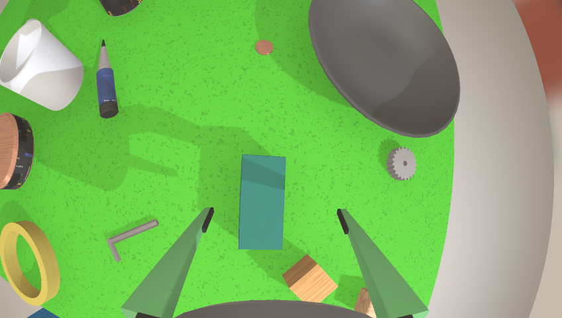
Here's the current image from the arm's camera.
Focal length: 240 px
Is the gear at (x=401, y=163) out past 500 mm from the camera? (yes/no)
no
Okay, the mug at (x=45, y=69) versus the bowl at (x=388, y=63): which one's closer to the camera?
the mug
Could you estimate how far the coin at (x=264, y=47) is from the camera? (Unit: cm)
about 21.7 cm
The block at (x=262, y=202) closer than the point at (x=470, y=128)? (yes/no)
yes
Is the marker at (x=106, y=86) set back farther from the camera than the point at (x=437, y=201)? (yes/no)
no
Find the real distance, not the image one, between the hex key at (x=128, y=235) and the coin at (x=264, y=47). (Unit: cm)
about 21.9 cm
